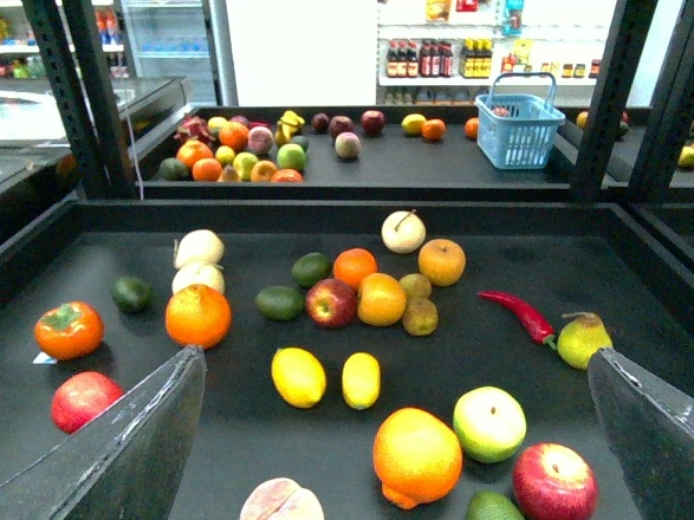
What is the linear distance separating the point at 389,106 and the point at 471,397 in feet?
4.709

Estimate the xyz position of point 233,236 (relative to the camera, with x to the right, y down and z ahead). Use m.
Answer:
(-0.243, -0.050, 1.015)

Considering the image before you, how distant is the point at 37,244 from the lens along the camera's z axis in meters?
0.891

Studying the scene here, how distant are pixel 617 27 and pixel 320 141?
965 millimetres

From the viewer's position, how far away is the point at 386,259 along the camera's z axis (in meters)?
0.944

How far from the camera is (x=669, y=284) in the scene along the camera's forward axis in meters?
0.812

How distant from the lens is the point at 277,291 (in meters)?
0.775

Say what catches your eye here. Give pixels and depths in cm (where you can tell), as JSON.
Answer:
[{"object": "shelf", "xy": [332, 213]}, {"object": "longer yellow fruit", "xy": [362, 378], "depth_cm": 61.1}, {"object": "lemon", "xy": [297, 376], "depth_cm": 61.0}]

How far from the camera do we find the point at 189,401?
0.094 metres

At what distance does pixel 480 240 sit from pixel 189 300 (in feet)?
2.028

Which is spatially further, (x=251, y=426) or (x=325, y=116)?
(x=325, y=116)

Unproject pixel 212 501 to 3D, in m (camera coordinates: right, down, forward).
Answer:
(-0.148, 0.267, 0.518)

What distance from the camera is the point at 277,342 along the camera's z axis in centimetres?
73.5

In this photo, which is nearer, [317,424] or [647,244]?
[317,424]

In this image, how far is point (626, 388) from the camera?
86 mm

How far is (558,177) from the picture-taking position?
136.5cm

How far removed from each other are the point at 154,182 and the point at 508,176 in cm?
96.6

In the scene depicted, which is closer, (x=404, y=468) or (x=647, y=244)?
(x=404, y=468)
